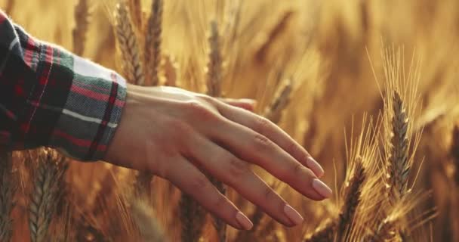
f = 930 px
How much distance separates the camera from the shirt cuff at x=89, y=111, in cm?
around 77.3 cm
